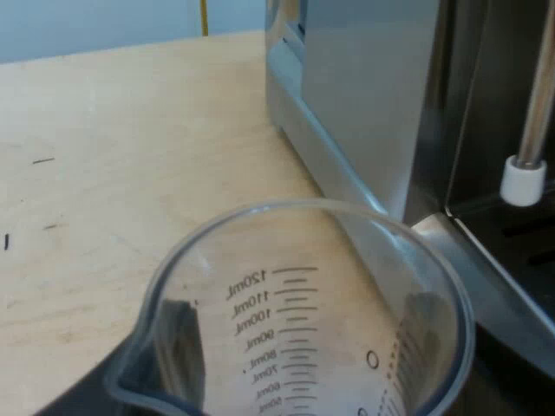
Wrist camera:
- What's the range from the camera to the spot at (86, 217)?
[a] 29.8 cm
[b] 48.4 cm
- a
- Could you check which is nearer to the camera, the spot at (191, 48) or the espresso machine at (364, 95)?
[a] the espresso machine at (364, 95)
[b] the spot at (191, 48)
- a
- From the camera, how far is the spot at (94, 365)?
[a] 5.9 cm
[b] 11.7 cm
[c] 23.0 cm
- c
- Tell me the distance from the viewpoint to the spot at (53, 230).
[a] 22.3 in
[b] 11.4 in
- b
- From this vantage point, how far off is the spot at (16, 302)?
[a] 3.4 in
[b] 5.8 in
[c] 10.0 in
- c
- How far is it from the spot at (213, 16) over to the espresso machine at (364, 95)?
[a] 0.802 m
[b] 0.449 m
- a
